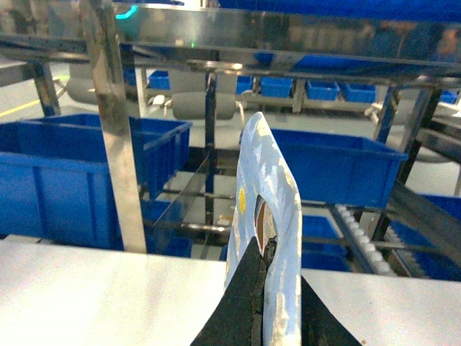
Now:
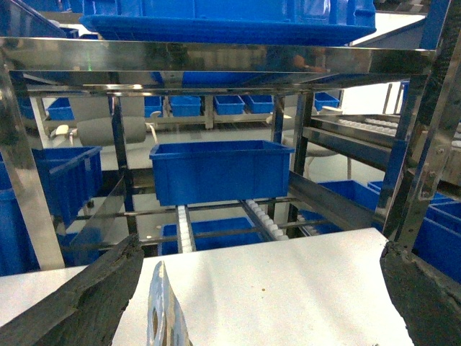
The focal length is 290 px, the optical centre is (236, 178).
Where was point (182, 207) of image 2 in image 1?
hidden
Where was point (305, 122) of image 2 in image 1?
[423, 123]
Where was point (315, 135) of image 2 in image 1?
[431, 140]
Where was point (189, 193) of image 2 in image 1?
hidden
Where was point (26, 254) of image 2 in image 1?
[112, 228]
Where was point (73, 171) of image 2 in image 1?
[164, 147]
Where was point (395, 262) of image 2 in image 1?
on the gripper
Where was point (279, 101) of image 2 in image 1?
[393, 94]
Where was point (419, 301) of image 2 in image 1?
on the gripper
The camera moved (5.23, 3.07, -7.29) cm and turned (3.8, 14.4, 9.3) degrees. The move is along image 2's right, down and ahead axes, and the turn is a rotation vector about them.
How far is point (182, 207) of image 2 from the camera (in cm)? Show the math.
Same point in image 1: hidden, so can't triangulate
Depth ≈ 90.5 cm
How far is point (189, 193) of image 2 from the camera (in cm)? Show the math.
Same point in image 1: hidden, so can't triangulate
Depth ≈ 91.1 cm
